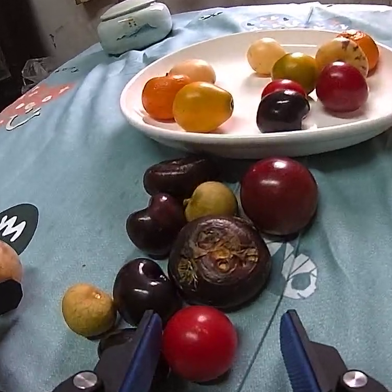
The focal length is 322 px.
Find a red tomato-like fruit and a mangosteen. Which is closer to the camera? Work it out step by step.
Red tomato-like fruit: pixel (199, 340), depth ≈ 11.2 cm
Mangosteen: pixel (220, 262), depth ≈ 13.7 cm
Compare the depths: 11.2 < 13.7
Closer to the camera: red tomato-like fruit
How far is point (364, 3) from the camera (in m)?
0.754
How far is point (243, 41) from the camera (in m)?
0.324
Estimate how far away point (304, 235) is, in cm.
16.2
